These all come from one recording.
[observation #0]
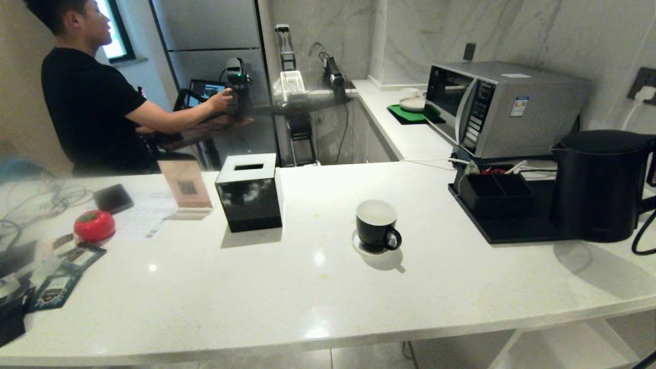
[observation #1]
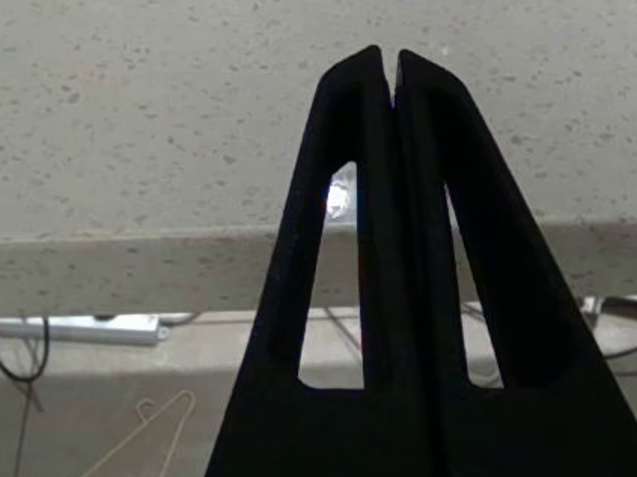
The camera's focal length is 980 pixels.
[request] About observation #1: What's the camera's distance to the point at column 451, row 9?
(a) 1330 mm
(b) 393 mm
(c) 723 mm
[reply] (b) 393 mm
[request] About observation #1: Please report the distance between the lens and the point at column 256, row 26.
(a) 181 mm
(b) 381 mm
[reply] (b) 381 mm
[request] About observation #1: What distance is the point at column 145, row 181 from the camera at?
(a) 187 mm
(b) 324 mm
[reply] (b) 324 mm
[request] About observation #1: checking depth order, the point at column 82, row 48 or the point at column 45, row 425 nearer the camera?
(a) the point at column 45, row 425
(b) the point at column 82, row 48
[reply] (b) the point at column 82, row 48
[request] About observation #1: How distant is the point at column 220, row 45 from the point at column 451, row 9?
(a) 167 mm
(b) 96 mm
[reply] (b) 96 mm
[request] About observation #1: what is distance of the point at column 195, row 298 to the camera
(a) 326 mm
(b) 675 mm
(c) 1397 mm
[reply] (a) 326 mm
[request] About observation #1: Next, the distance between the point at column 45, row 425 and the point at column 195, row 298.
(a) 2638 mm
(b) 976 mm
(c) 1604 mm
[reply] (b) 976 mm
